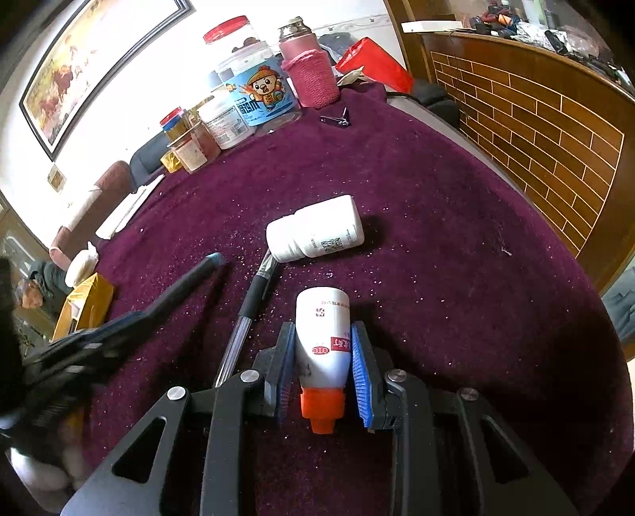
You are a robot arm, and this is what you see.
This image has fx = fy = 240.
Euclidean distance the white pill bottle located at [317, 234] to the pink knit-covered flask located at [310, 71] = 345 millimeters
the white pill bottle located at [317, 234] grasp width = 34 millimeters
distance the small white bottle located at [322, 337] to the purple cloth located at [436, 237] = 91 millimeters
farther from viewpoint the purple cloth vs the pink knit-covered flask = the pink knit-covered flask
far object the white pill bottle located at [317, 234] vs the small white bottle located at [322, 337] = the white pill bottle
